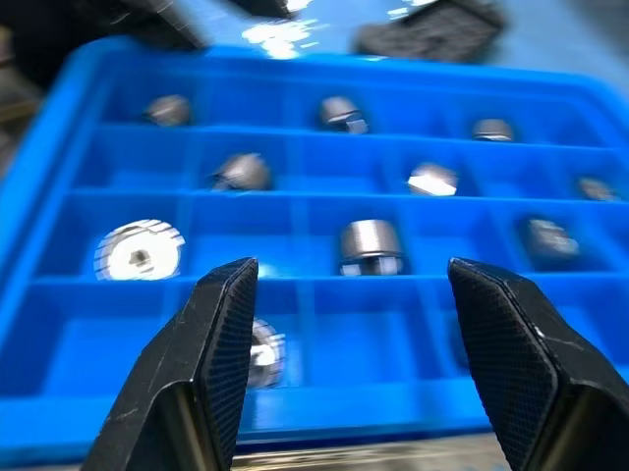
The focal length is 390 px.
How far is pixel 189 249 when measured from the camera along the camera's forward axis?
18.0 cm

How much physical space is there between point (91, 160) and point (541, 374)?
0.635ft

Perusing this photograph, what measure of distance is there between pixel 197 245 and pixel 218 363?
12.3 cm

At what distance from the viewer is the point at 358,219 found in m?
0.190

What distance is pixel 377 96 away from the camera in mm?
225

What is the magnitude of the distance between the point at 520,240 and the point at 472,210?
0.093ft

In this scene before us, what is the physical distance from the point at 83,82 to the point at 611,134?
0.944 ft

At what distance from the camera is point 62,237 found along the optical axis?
15.6cm

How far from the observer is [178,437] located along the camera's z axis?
6.1cm

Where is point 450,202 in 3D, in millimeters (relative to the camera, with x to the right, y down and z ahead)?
(69, -17, 188)

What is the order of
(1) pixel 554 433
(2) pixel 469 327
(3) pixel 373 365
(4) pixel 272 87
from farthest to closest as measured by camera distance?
(4) pixel 272 87
(3) pixel 373 365
(2) pixel 469 327
(1) pixel 554 433

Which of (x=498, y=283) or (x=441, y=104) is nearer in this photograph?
(x=498, y=283)

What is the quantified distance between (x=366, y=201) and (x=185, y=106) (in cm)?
11.2

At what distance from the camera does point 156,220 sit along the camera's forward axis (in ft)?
0.579

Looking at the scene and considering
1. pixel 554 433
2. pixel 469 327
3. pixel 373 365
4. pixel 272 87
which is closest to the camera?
pixel 554 433

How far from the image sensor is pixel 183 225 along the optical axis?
17.9cm

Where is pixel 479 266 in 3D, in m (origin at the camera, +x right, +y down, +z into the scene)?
(0.040, 0.007, 0.091)

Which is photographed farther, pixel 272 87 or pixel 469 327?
pixel 272 87

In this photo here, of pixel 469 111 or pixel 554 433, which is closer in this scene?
pixel 554 433

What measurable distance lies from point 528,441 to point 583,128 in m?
0.233

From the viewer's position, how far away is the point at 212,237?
0.185 meters

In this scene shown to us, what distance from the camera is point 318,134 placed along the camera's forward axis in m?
0.199

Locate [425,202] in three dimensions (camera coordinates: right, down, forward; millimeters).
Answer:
(56, -17, 187)
